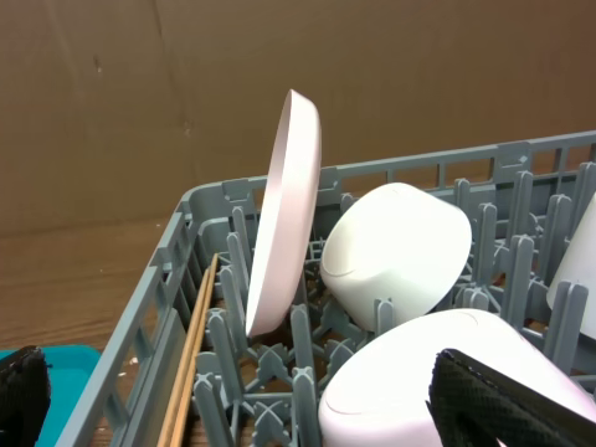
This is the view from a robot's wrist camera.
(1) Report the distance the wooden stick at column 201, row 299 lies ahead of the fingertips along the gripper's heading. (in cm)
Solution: 24.7 cm
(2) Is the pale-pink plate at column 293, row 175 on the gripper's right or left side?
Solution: Right
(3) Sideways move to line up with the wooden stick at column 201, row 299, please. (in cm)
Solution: 3.7 cm left
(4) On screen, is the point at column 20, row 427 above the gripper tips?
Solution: No
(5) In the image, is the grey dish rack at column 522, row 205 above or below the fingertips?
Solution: Above
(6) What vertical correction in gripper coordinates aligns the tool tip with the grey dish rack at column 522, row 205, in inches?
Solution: 2.7 in down
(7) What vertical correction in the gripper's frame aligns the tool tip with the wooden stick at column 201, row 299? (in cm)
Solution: 15.6 cm down
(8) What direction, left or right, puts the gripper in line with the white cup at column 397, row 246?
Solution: Right
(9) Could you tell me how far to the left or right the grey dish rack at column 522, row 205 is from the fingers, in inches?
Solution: 10.3 in right
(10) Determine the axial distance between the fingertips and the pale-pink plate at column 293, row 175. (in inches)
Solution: 5.6 in
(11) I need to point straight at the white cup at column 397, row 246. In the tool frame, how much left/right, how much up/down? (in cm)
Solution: 10.5 cm right, then 5.5 cm down
